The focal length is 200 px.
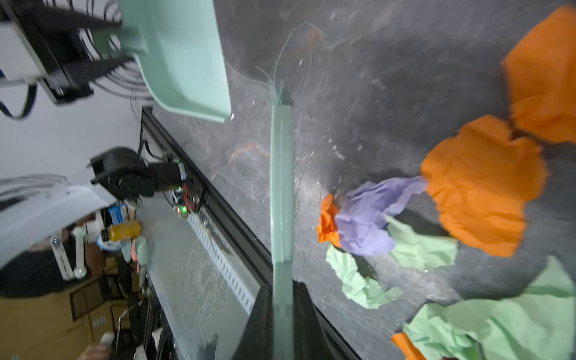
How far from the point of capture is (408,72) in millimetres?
178

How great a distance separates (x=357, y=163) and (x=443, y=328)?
0.15 meters

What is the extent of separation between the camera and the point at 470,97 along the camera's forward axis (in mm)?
154

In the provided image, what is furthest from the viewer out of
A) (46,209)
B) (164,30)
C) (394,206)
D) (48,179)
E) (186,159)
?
(48,179)

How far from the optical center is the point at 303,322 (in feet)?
0.22

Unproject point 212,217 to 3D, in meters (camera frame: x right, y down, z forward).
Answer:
(-0.139, 0.072, 0.407)

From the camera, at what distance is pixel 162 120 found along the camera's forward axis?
0.54 meters

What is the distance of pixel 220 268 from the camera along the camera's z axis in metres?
0.40

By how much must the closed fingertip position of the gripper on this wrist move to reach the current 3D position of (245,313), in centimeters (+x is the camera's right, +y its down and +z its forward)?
(-6.2, 17.0, 26.1)

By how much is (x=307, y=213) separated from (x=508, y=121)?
0.19m

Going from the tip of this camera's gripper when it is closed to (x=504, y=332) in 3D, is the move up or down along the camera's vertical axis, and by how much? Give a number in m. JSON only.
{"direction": "down", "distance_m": 0.048}

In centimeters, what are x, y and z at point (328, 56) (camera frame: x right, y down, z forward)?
(5.3, -12.9, 22.6)

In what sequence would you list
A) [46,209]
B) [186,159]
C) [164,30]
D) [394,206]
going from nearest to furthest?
1. [394,206]
2. [164,30]
3. [46,209]
4. [186,159]

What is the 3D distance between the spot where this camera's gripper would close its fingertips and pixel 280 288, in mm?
22

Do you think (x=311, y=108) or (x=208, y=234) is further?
(x=208, y=234)

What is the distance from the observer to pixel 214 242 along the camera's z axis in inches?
15.93

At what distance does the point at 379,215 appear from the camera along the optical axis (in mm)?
196

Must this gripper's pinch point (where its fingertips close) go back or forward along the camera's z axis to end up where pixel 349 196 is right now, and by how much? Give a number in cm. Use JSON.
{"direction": "forward", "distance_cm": 12.7}

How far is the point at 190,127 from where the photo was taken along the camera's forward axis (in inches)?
17.51

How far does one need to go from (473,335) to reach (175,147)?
562 millimetres

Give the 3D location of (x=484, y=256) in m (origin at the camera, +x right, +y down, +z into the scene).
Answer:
(0.159, 0.056, 0.157)

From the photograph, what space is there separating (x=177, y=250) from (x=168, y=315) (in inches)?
9.30

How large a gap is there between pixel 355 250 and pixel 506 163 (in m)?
0.14

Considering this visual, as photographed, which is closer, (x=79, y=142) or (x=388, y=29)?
(x=388, y=29)

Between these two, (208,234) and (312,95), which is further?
(208,234)

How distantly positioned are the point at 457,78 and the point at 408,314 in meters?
0.20

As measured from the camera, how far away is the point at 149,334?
69.6cm
